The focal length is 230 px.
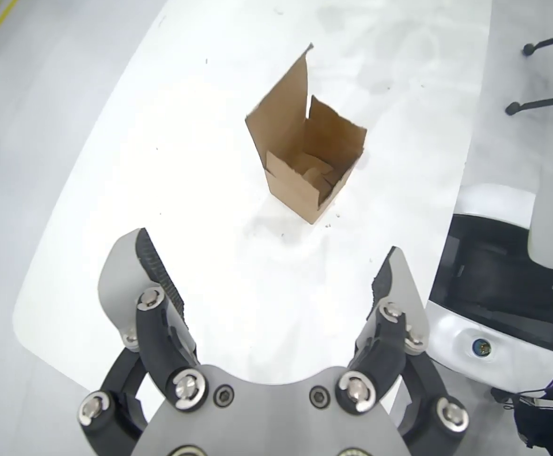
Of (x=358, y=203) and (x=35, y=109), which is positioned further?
(x=35, y=109)

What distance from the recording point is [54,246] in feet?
1.12

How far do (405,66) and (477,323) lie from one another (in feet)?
2.15

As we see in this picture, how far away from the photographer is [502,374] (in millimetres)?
554

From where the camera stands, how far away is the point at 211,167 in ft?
1.16

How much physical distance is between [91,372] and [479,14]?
88.9 centimetres

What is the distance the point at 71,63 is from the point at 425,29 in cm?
186.8

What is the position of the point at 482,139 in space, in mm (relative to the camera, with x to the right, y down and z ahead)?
(966, -417, 1037)

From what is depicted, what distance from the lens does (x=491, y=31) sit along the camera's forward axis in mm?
1151

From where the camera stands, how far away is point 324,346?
294 mm

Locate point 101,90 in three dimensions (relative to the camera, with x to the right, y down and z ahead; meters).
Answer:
(-0.993, -0.784, 1.223)

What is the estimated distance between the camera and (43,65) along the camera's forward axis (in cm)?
128.4

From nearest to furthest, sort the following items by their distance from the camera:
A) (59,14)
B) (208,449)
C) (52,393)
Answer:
(208,449) < (52,393) < (59,14)

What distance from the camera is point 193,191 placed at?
0.35 m

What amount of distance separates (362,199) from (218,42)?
372 millimetres

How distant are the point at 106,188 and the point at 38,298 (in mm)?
210

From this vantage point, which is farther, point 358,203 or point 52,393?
point 52,393

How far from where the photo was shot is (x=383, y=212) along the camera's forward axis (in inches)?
12.84

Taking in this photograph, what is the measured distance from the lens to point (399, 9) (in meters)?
0.39

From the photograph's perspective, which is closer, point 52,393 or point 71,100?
point 52,393

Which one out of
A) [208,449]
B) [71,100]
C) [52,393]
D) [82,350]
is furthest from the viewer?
[71,100]

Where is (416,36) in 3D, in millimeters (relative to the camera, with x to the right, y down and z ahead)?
(239, -328, 378)

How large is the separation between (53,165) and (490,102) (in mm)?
2289
